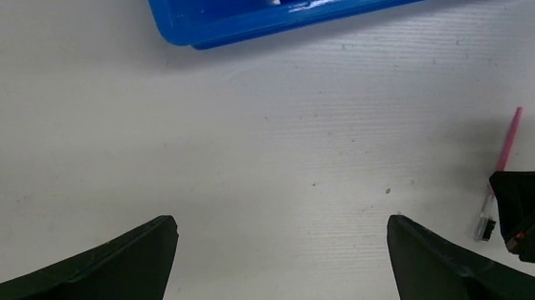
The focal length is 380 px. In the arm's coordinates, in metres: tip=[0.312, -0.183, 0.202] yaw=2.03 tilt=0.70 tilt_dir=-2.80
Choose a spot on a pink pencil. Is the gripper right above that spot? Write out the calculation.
Pink pencil: at (508, 143)
Where the gripper would land: (268, 158)
Gap right in the image ≈ 0.227 m
Gap up in the image ≈ 0.008 m
Image right, in the arm's axes = (cos(yaw), sin(yaw)) = (cos(2.03), sin(2.03)) = (-0.443, 0.896)
Image up, in the arm's axes = (-sin(yaw), cos(yaw)) = (-0.896, -0.443)
Move = gap right * image right + gap up * image up = 0.227 * (-0.443, 0.896) + 0.008 * (-0.896, -0.443) = (-0.108, 0.200) m
New position = tip + move = (0.312, -0.183) + (-0.108, 0.200) = (0.204, 0.017) m
Length of the move = sqrt((-0.108)^2 + 0.200^2) = 0.227 m
Lined up (within 0.02 m)? 0.227 >= 0.02, so no
